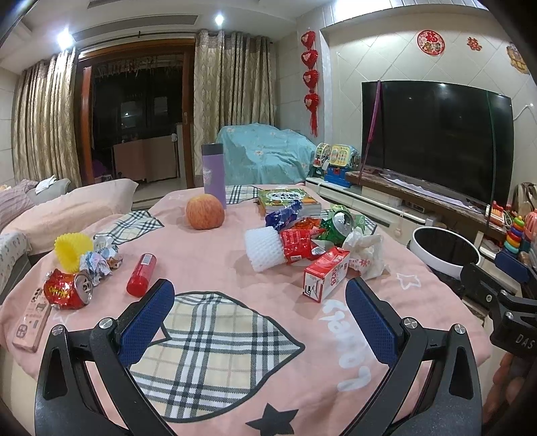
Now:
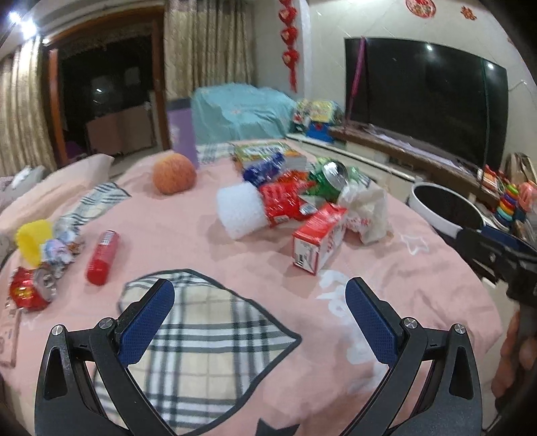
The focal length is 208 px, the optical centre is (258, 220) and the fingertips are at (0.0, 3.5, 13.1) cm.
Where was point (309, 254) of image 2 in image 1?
[316, 286]
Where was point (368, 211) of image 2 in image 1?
[369, 253]
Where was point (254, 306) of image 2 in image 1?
[271, 321]
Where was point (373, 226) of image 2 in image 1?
[371, 267]
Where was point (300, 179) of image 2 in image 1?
[313, 225]
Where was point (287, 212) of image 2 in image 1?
[300, 253]
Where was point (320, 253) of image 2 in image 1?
[324, 285]
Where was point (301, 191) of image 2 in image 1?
[313, 236]
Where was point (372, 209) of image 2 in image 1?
[372, 252]
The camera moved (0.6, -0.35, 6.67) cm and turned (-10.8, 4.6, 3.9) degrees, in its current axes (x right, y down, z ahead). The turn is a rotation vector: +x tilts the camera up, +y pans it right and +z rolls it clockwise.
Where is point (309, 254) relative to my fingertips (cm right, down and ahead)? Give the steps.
Same point in image 1: (316, 286)
Lens distortion: too large to triangulate
Depth by eye ≈ 21.0 cm
Right of the camera ≈ 5.4 cm
Down from the camera ≈ 3.6 cm
From the fingertips = (right, down, depth) - fingertips = (5.4, 3.6, 21.0) - (0.0, 3.5, 13.1) = (5.4, 0.1, 7.9) cm
Is that point where the fingertips would close? no
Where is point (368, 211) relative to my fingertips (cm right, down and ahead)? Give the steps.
Same point in image 1: (369, 253)
Lens distortion: too large to triangulate
Depth by eye ≈ 25.4 cm
Right of the camera ≈ 15.1 cm
Down from the camera ≈ -1.2 cm
From the fingertips = (right, down, depth) - fingertips = (15.1, -1.2, 25.4) - (0.0, 3.5, 13.1) = (15.1, -4.7, 12.3) cm
Is that point where the fingertips would close? no
